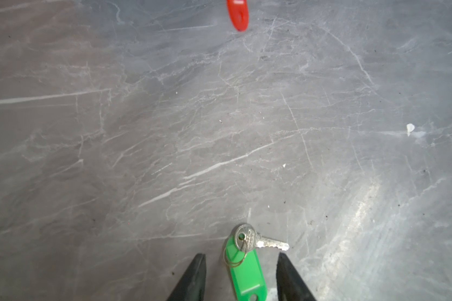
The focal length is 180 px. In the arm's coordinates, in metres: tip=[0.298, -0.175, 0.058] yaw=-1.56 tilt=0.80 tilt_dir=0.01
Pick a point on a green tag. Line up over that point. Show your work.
Green tag: pixel (247, 277)
Spot straight below the gripper: (239, 253)
Gap right in the image ≈ 0.006 m
Gap up in the image ≈ -0.015 m
Image right, in the arm's axes = (cos(yaw), sin(yaw)) = (cos(-1.56), sin(-1.56)) = (0.011, -1.000)
Image up, in the arm's axes = (-sin(yaw), cos(yaw)) = (1.000, 0.011)
Move = gap right · image right + gap up · image up = 0.006 · (0.011, -1.000) + (-0.015) · (1.000, 0.011) = (-0.015, -0.006) m
New position = tip + move = (0.298, -0.175) + (-0.015, -0.006) = (0.283, -0.181) m
Length of the move = √((-0.015)² + (-0.006)²) = 0.016 m
Already lined up (within 0.02 m)? 0.016 < 0.02, so yes
